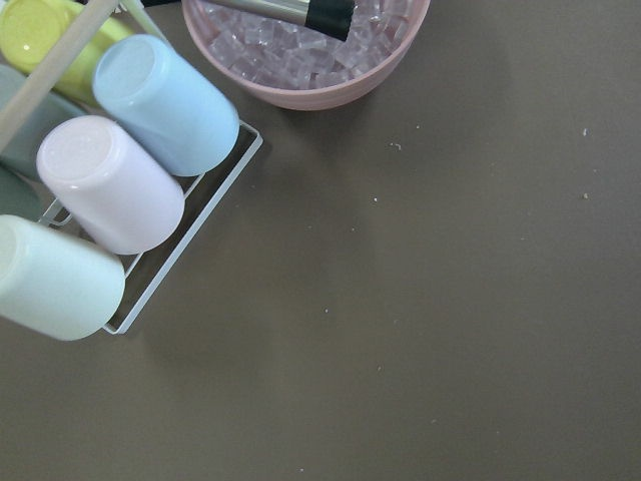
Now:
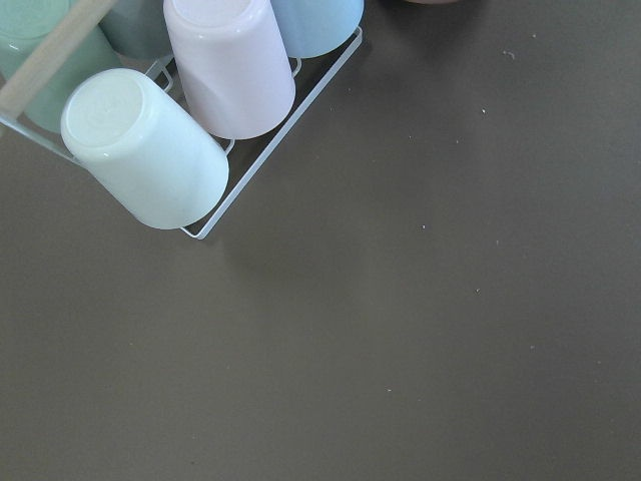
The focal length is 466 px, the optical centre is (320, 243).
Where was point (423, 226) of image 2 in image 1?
[325, 311]
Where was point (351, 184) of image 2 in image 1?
[257, 275]
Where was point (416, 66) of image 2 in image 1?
[312, 162]
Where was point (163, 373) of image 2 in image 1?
[90, 466]
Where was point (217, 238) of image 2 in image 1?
[138, 331]
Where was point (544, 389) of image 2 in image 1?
[445, 463]
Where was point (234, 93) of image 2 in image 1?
[114, 222]
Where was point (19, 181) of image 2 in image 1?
out of view
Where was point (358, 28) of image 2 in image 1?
[257, 131]
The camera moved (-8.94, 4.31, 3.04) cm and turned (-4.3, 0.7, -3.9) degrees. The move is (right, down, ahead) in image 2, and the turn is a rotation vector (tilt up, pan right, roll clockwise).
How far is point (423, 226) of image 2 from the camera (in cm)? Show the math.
Match in image 1: (325, 311)
Lens distortion: small
Corrected for the turn = (325, 311) rotated by (4.3, -0.7, 3.9) degrees = (316, 276)
Parallax in x = 316 − 423 = -107 px
Pixels from centre = 316 − 320 = -4 px
Depth = (focal length × move right − pixels from centre × move ahead) / parallax = (466 × (-8.94) − (-4) × 3.04) / (-107) = (-4166.04 − (-12.16)) / (-107) = -4153.88 / (-107) = 38.8 cm
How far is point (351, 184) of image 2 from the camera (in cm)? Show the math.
Match in image 1: (257, 275)
Lens distortion: small
Corrected for the turn = (257, 275) rotated by (4.3, -0.7, 3.9) degrees = (250, 235)
Parallax in x = 250 − 351 = -101 px
Pixels from centre = 250 − 320 = -70 px
Depth = (focal length × move right − pixels from centre × move ahead) / parallax = (466 × (-8.94) − (-70) × 3.04) / (-101) = (-4166.04 − (-212.8)) / (-101) = -3953.24 / (-101) = 39.1 cm
